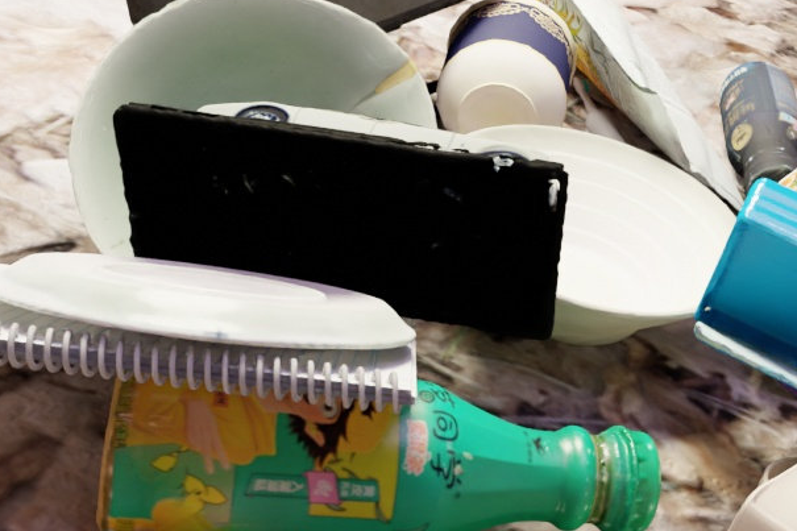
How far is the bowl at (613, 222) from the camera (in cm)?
64.5
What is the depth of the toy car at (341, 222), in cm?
54.0
